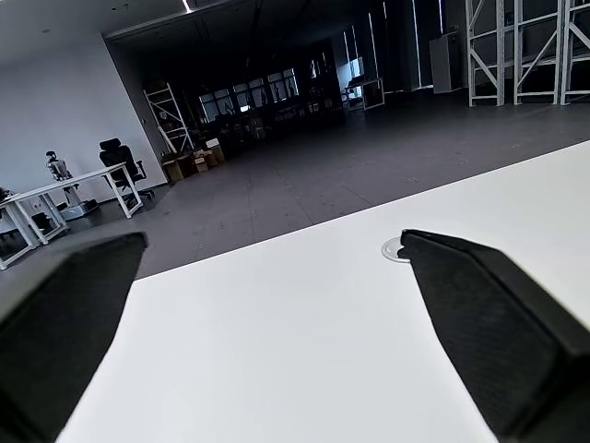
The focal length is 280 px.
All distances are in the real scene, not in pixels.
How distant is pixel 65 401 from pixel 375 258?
35.9cm

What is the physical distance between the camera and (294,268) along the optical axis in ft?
1.359

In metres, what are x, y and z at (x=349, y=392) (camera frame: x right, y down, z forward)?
(0.043, 0.123, 0.216)

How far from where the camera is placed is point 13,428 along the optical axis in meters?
0.050

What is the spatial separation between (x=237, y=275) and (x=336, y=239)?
172 millimetres

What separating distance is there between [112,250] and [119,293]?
0.013 metres

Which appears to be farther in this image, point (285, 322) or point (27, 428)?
point (285, 322)

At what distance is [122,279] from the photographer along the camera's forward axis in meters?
0.085

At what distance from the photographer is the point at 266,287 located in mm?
386

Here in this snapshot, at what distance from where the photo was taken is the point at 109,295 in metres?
0.078

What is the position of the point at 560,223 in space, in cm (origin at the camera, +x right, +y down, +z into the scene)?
(33.1, -1.3, 34.4)

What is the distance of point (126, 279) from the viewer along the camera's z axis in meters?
0.088

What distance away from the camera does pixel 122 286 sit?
0.277 ft

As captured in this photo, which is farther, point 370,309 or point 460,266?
point 370,309

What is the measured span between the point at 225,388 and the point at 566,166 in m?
0.641

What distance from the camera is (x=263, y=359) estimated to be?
0.270 meters

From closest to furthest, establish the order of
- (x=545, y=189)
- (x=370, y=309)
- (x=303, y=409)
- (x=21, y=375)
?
(x=21, y=375) → (x=303, y=409) → (x=370, y=309) → (x=545, y=189)

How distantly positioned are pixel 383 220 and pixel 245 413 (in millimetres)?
364

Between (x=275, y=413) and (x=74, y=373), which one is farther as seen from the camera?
(x=275, y=413)

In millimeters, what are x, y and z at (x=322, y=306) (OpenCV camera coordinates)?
(32, 83, 318)

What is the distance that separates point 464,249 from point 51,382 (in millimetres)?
95

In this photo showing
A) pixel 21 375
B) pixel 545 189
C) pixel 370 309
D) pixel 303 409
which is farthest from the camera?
pixel 545 189

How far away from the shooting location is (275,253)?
0.477m
